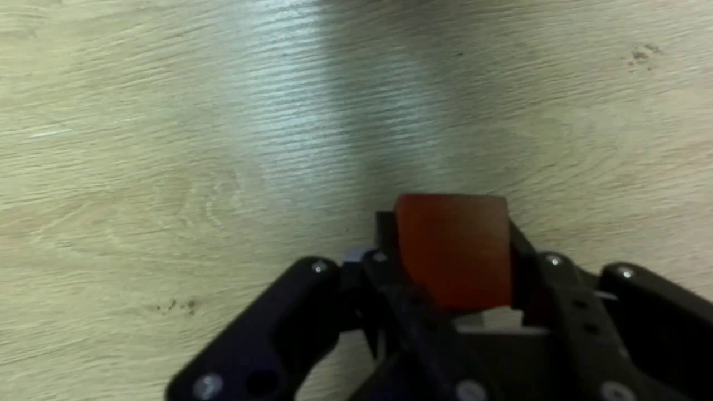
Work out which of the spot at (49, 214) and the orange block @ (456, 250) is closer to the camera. the orange block @ (456, 250)
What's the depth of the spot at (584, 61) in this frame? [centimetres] ~25.8cm
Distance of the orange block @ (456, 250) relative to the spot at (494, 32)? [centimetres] ~18.2cm
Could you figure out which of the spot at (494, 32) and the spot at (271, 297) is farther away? the spot at (494, 32)
